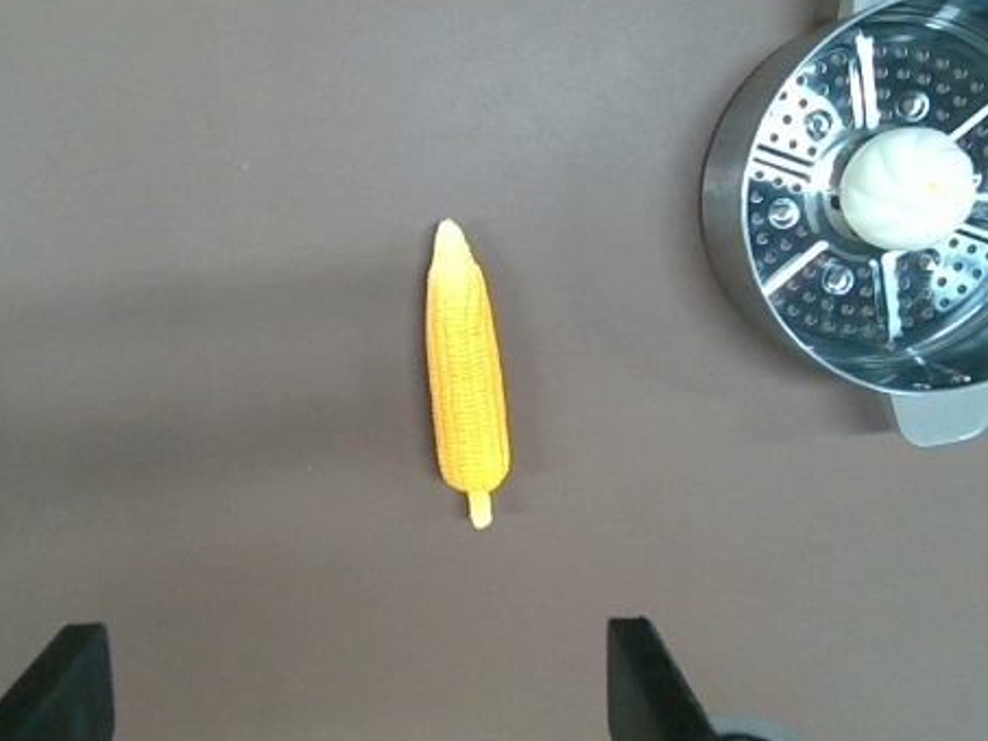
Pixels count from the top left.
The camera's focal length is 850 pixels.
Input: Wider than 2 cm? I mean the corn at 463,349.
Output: yes
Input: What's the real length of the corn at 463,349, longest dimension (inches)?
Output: roughly 8.5 in
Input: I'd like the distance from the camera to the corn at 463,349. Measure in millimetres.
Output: roughly 550 mm
